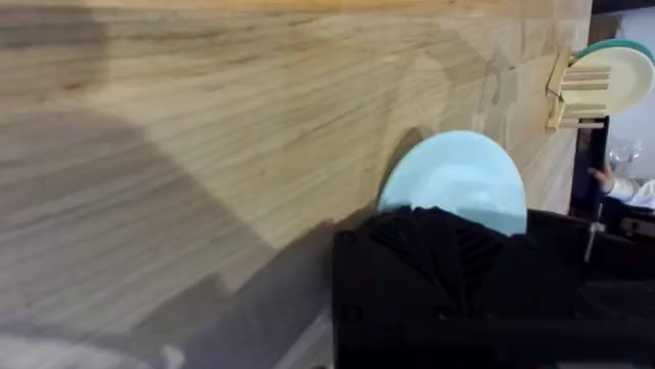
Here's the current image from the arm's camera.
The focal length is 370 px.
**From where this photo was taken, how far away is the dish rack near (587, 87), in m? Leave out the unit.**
0.582

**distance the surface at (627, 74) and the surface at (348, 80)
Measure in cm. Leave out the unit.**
59.2

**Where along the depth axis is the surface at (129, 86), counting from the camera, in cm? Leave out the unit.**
9.3

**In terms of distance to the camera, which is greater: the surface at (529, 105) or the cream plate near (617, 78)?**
cream plate near (617, 78)

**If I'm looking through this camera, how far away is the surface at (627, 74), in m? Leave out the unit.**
0.547

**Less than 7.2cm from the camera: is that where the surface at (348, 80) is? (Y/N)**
N

